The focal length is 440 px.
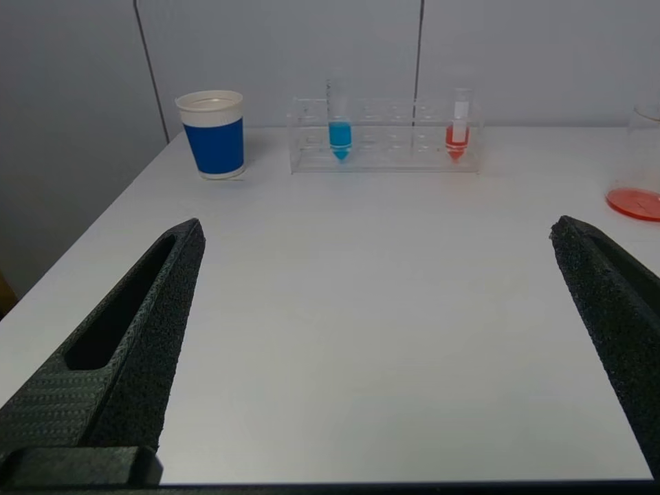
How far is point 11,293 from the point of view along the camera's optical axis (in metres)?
1.108

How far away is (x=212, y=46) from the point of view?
66.4 cm

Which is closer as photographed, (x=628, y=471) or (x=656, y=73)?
(x=628, y=471)

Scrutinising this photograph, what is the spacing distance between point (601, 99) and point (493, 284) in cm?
48.5

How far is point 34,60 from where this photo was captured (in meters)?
0.703

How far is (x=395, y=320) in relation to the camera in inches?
13.66

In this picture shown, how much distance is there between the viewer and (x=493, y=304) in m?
0.357

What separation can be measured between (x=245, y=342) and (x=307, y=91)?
478mm

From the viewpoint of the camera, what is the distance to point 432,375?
0.302 m

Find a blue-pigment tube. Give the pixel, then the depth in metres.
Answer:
(340, 134), 0.549 metres

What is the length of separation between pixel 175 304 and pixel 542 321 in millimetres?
314

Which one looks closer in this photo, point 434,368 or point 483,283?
point 434,368

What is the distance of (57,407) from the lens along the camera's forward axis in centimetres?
6.9

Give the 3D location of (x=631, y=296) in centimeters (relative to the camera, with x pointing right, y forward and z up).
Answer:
(6.1, 8.7, -1.0)

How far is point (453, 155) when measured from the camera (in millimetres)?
552

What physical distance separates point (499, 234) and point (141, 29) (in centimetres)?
58.9

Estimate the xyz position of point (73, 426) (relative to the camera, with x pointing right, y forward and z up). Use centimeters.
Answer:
(-3.7, 6.5, -2.6)

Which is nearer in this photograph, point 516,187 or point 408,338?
point 408,338

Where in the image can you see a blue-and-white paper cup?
(214, 135)

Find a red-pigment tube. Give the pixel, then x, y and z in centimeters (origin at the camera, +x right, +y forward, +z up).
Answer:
[458,135], at (16.0, 54.3, 13.9)
